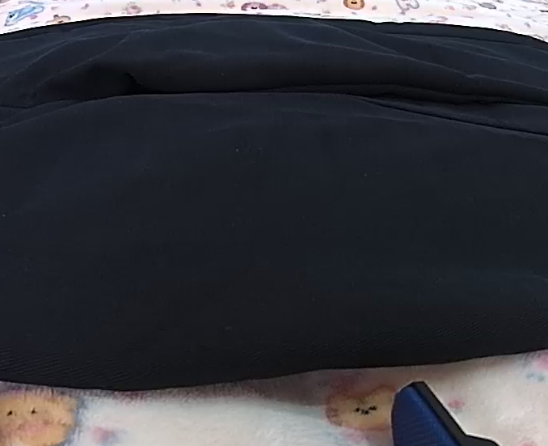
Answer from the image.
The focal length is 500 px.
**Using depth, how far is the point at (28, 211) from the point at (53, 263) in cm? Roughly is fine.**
3

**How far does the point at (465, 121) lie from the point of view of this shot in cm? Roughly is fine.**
27

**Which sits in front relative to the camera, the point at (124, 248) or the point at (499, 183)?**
point at (124, 248)

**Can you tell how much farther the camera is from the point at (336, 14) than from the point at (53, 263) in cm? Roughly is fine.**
35

